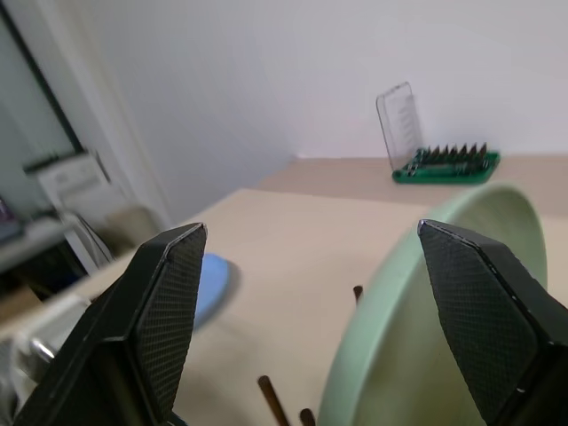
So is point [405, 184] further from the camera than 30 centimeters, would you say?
yes
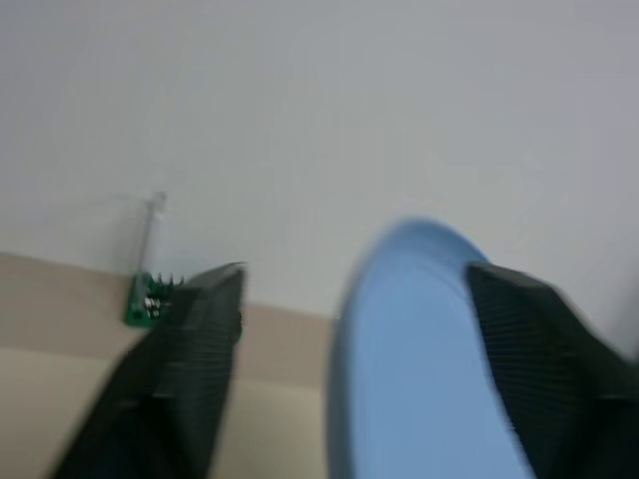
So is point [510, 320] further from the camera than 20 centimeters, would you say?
no
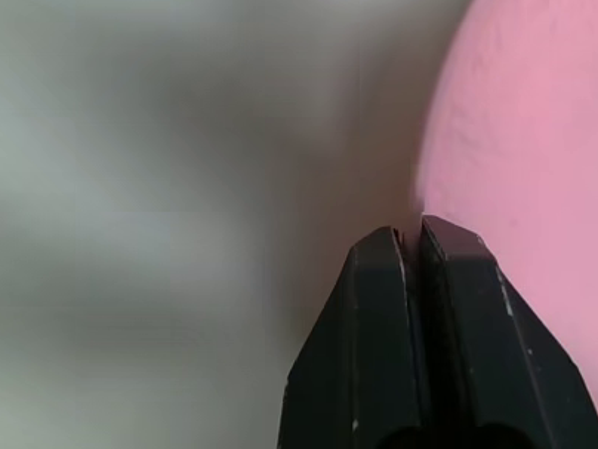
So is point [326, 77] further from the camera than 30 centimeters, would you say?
no
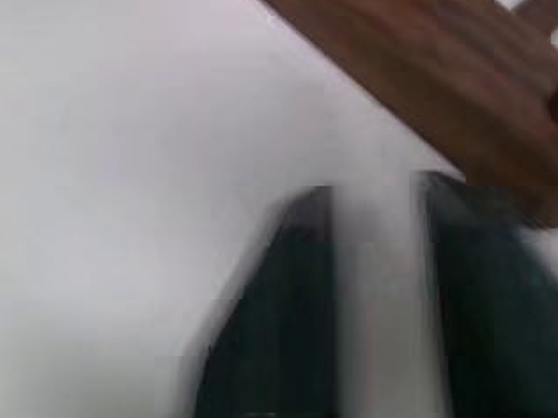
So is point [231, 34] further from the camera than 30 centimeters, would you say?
no
